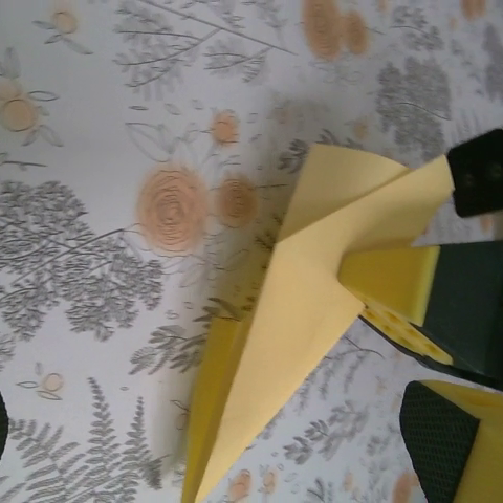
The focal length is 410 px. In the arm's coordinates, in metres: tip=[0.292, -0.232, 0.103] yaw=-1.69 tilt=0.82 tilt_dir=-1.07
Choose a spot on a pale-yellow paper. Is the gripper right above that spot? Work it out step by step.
Pale-yellow paper: pixel (356, 199)
Spot straight below the gripper: (54, 339)
Error right in the picture ≈ 0.123 m
Error up in the picture ≈ 0.057 m
Picture right, in the arm's axes = (cos(yaw), sin(yaw)) = (cos(-1.69), sin(-1.69)) = (-0.119, -0.993)
Picture up, in the arm's axes = (-sin(yaw), cos(yaw)) = (0.993, -0.119)
Move = error right × picture right + error up × picture up = 0.123 × (-0.119, -0.993) + 0.057 × (0.993, -0.119) = (0.042, -0.129) m
Goal = tip + move = (0.292, -0.232) + (0.042, -0.129) = (0.334, -0.361) m
Length of the move = √(0.042² + (-0.129)²) = 0.136 m
Lined up (within 0.02 m)? 0.136 ≥ 0.02, so no
